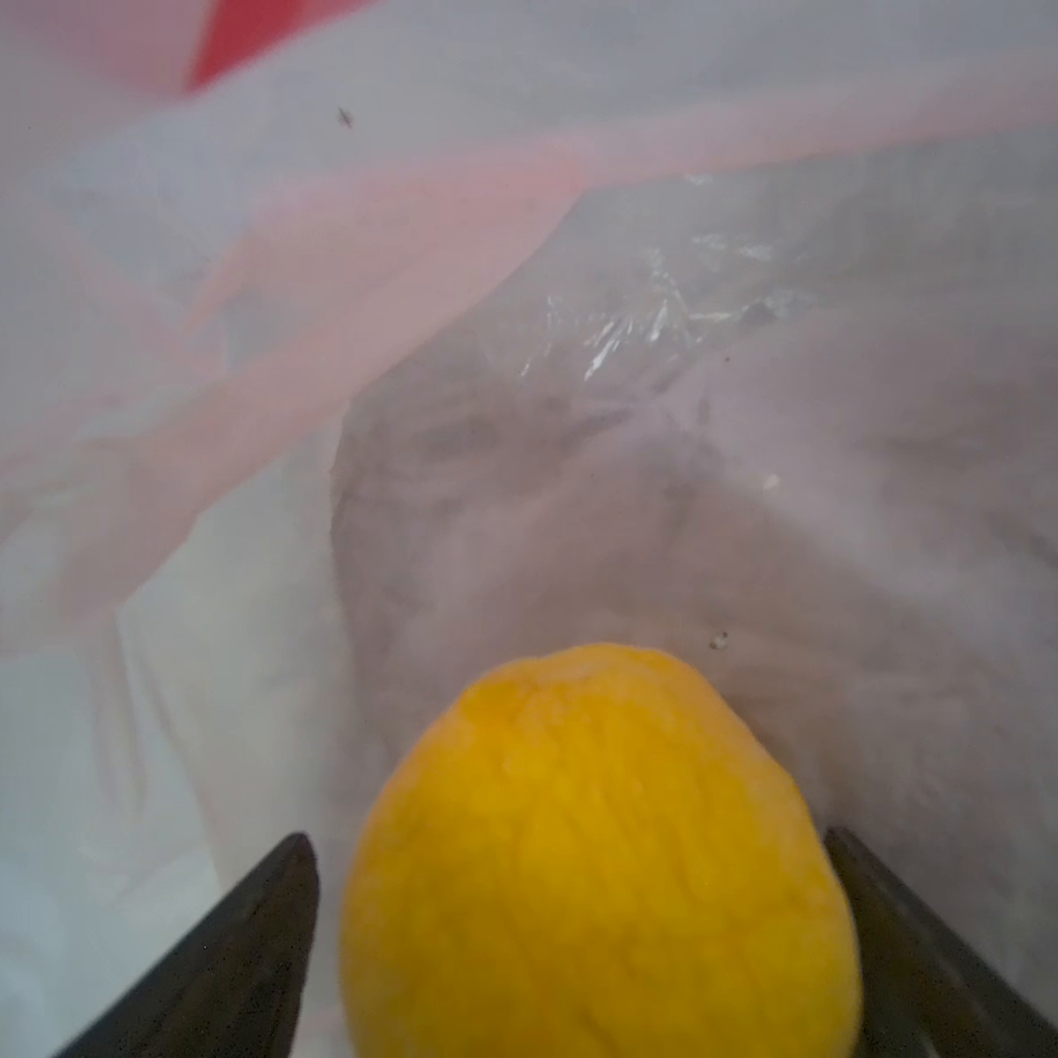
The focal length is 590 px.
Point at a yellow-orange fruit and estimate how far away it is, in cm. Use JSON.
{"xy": [594, 879], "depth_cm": 6.7}
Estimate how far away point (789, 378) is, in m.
0.109
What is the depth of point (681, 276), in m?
0.120
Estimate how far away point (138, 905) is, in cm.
16.3
